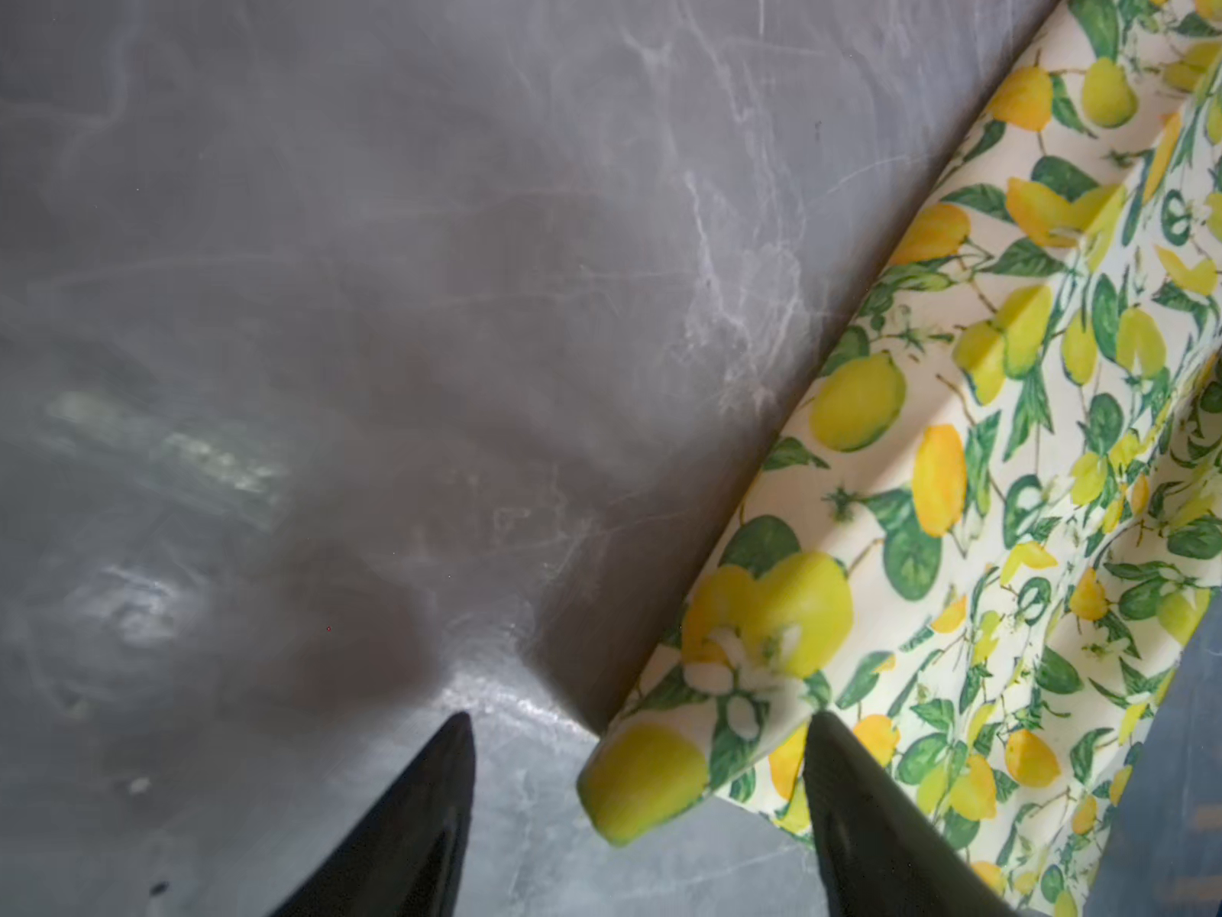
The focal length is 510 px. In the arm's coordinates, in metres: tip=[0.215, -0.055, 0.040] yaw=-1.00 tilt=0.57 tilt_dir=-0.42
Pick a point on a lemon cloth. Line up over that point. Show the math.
Lemon cloth: pixel (1056, 422)
Where the gripper would land: (628, 730)
Error right in the image ~ 0.131 m
Error up in the image ~ 0.049 m
Image right, in the arm's axes = (cos(yaw), sin(yaw)) = (cos(-1.00), sin(-1.00)) = (0.540, -0.841)
Image up, in the arm's axes = (-sin(yaw), cos(yaw)) = (0.841, 0.540)
Move = error right * image right + error up * image up = 0.131 * (0.540, -0.841) + 0.049 * (0.841, 0.540) = (0.112, -0.084) m
New position = tip + move = (0.215, -0.055) + (0.112, -0.084) = (0.327, -0.139) m
Length of the move = sqrt(0.112**2 + (-0.084)**2) = 0.140 m
Lined up before moving (within 0.02 m)? 0.140 >= 0.02, so no
